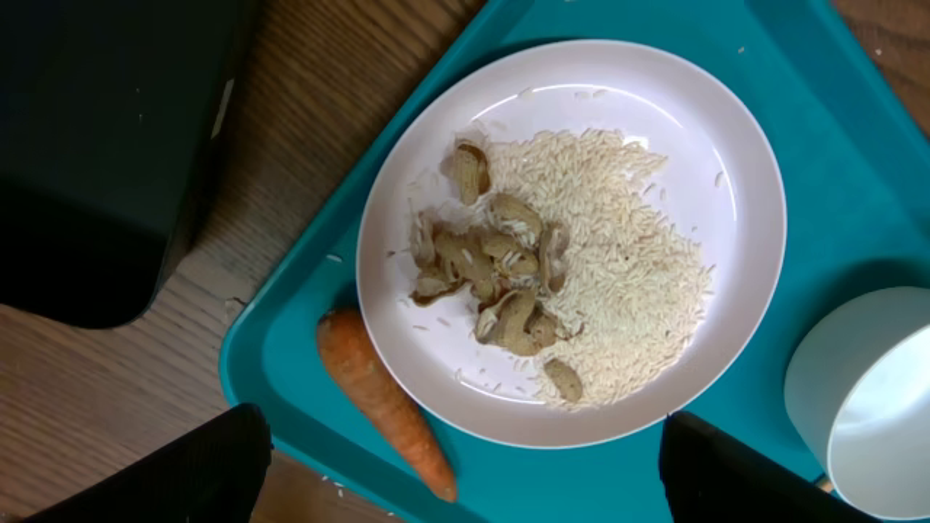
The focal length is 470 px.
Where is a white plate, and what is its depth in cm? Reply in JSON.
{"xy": [605, 84], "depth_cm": 19.1}
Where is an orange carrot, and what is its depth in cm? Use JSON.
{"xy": [359, 375], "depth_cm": 20.4}
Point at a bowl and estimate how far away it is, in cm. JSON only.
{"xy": [858, 382], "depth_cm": 20.1}
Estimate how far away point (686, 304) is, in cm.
22.9
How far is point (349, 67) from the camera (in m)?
0.189
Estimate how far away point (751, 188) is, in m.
0.204
